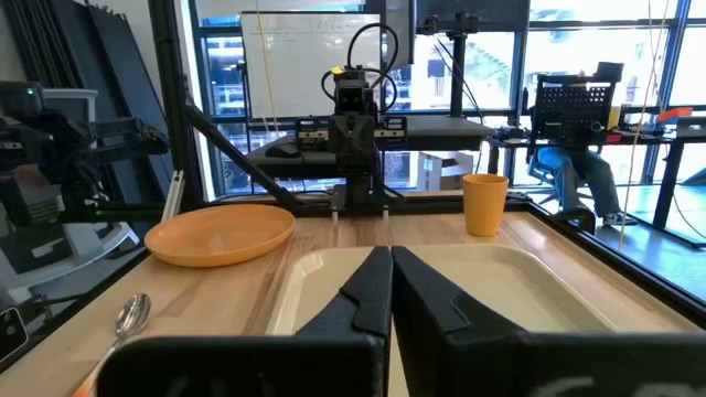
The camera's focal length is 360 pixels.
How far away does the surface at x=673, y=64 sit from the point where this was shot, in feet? 11.1 ft
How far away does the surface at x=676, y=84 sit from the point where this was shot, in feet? 11.2 ft
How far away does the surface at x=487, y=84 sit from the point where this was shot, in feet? 12.2 ft
